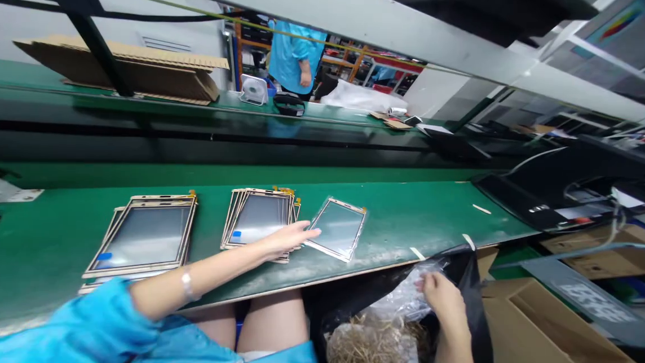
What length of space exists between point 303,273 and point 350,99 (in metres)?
1.82

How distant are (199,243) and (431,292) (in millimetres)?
480

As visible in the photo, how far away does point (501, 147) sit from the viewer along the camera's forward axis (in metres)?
2.03

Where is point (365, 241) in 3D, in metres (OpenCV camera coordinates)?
(0.108, 0.204, 0.456)

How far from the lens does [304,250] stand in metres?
0.39

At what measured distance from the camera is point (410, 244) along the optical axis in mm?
496

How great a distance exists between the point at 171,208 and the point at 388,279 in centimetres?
58.4

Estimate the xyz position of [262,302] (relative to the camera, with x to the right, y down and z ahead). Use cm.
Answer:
(-15.4, 41.3, 42.0)

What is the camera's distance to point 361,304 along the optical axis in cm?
43.4

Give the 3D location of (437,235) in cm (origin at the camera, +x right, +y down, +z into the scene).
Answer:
(33.9, 21.7, 55.8)

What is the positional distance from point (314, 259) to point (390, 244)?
8.61 inches

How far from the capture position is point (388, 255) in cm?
44.1

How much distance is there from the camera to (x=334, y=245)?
0.89 metres

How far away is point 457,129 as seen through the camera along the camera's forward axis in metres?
1.59

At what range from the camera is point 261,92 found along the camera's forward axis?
37.63 inches

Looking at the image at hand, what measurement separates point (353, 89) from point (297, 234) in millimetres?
1825

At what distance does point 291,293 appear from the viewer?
0.43 m

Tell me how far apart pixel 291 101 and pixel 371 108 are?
0.88 meters
